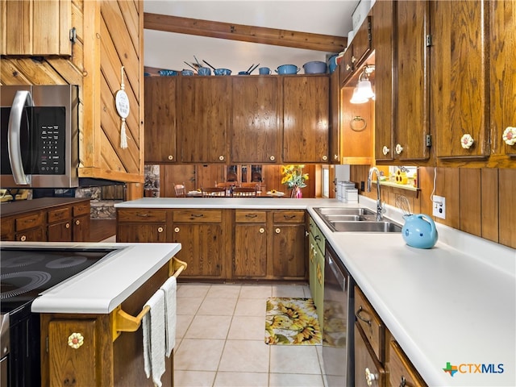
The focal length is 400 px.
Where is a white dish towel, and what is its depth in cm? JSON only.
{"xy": [170, 313], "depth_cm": 217.1}
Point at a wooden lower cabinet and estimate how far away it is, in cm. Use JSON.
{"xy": [225, 240], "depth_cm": 462.1}
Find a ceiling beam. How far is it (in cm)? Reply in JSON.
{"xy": [245, 33], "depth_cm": 494.5}
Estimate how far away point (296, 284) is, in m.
4.655
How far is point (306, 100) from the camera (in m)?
5.058
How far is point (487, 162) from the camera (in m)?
1.730
